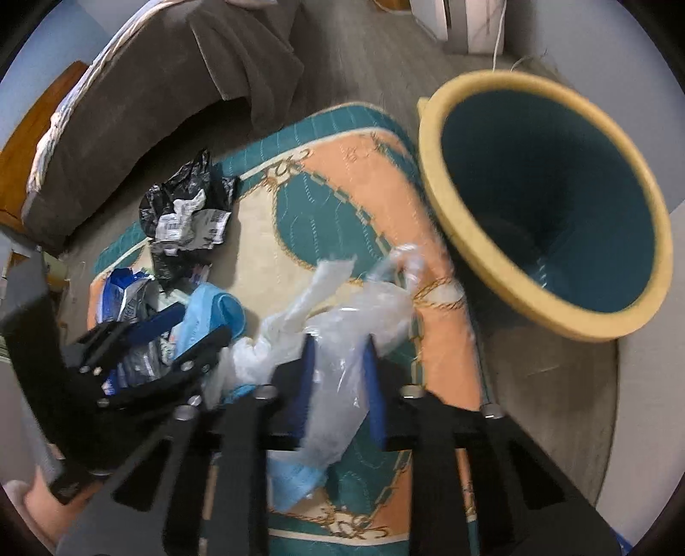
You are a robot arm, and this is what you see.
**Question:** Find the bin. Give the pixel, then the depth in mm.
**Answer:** (467,240), 135mm

